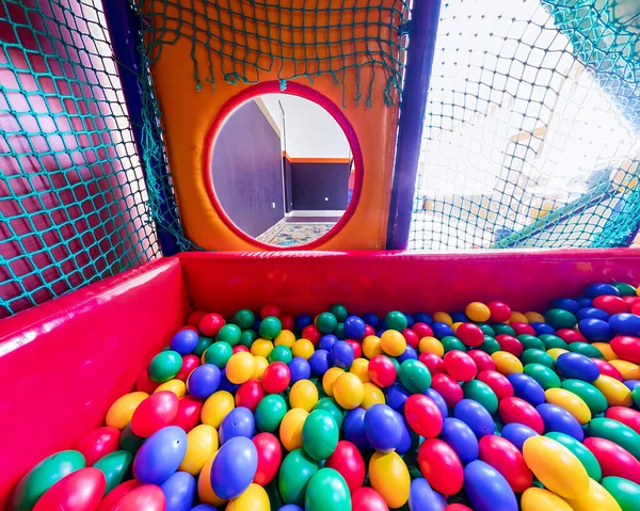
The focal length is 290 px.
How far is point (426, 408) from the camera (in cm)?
38.4
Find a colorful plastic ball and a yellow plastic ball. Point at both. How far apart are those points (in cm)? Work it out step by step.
Colorful plastic ball: at (234, 467), depth ≈ 31.1 cm
Yellow plastic ball: at (556, 466), depth ≈ 31.7 cm
Offset across the image ≈ 34.5 cm
Depth offset = 31.7 − 31.1 = 0.6 cm
Straight-line distance = √(offset across the image² + depth offset²) = √(34.5² + 0.6²) = 34.5 cm
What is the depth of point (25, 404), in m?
0.329
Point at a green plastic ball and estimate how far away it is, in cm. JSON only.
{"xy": [296, 476], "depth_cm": 34.1}
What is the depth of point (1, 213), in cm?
38.2
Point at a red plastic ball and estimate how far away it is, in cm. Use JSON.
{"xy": [507, 461], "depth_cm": 35.2}
